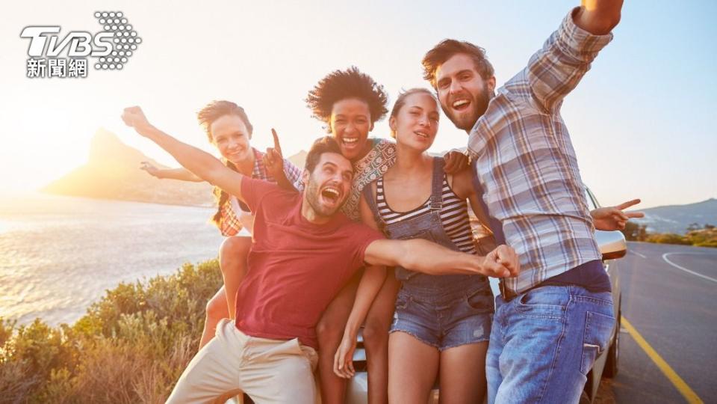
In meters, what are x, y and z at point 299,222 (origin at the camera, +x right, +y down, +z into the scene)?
(-0.33, 0.12, 2.84)

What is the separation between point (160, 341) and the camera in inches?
189

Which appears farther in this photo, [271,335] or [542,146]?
[271,335]

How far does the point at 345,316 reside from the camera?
8.64 ft

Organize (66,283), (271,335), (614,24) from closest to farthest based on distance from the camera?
(614,24) → (271,335) → (66,283)

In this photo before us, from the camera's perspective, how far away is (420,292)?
2.56m

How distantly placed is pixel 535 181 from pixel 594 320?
58 centimetres

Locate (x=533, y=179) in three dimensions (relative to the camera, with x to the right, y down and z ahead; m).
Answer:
(0.71, -0.09, 2.05)

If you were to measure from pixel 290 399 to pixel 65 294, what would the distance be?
15039mm

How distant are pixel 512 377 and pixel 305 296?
43.9 inches

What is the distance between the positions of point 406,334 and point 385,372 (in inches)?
8.0

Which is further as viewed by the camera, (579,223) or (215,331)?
(215,331)

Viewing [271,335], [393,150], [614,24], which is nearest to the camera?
[614,24]

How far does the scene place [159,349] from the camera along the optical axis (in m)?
4.74

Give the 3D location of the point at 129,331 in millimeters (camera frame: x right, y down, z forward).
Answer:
(-2266, 1282, 4988)

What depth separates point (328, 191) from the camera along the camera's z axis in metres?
2.77

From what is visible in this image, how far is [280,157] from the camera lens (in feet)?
10.3

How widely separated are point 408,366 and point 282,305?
0.73 metres

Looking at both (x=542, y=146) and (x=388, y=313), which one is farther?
(x=388, y=313)

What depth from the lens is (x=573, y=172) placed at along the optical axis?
2.09 m

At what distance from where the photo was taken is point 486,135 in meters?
2.21

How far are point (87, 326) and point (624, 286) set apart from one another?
1026 centimetres

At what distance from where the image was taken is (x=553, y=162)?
2.06m
